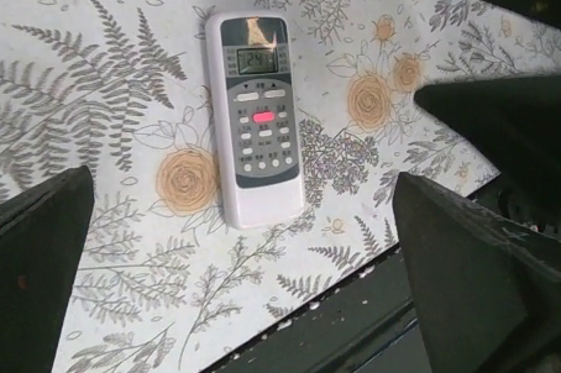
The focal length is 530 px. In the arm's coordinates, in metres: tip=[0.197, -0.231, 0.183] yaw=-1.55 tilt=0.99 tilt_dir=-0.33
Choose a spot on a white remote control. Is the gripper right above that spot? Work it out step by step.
White remote control: pixel (247, 35)
Going straight down, the gripper lands at: (109, 160)
Error right in the image ≈ 0.078 m
Error up in the image ≈ 0.075 m
Image right, in the arm's axes = (cos(yaw), sin(yaw)) = (cos(-1.55), sin(-1.55)) = (0.021, -1.000)
Image up, in the arm's axes = (-sin(yaw), cos(yaw)) = (1.000, 0.021)
Move = error right × image right + error up × image up = 0.078 × (0.021, -1.000) + 0.075 × (1.000, 0.021) = (0.077, -0.076) m
Goal = tip + move = (0.197, -0.231) + (0.077, -0.076) = (0.274, -0.307) m
Length of the move = √(0.077² + (-0.076)²) = 0.108 m
Lined up (within 0.02 m)? 0.108 ≥ 0.02, so no
